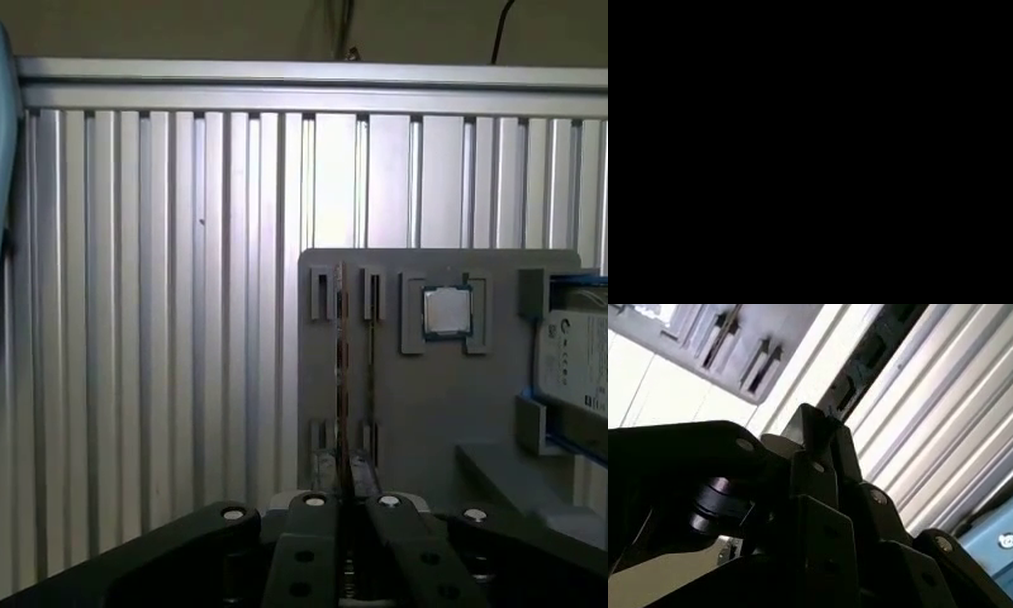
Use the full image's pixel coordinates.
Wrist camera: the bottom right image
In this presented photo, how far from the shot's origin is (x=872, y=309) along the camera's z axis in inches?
13.44

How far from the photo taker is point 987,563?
414 millimetres

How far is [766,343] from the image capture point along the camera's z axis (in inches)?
13.52

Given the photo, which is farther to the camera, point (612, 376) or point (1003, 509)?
point (1003, 509)

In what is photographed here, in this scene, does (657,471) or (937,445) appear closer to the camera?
(657,471)

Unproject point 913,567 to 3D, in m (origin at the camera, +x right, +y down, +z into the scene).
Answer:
(0.020, 0.021, 0.092)

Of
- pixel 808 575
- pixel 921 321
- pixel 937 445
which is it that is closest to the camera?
pixel 808 575

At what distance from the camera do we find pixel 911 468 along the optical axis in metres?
0.408

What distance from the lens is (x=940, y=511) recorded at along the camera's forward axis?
1.415ft

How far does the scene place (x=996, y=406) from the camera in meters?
0.382

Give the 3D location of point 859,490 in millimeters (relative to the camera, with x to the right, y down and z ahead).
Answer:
(12, 9, 122)

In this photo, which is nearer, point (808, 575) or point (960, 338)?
point (808, 575)

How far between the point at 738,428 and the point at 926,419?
294 mm

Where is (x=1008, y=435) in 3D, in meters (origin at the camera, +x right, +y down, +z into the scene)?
(0.161, -0.017, 0.395)

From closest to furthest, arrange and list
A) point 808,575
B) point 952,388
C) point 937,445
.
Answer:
1. point 808,575
2. point 952,388
3. point 937,445

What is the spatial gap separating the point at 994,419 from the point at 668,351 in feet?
0.844

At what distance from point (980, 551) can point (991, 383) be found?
0.462 feet

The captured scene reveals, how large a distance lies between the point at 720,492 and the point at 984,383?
12.47 inches

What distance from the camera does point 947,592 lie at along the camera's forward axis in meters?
0.089

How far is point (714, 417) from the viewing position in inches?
14.91

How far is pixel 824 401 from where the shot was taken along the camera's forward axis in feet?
0.526

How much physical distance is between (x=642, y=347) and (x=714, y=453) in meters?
0.280
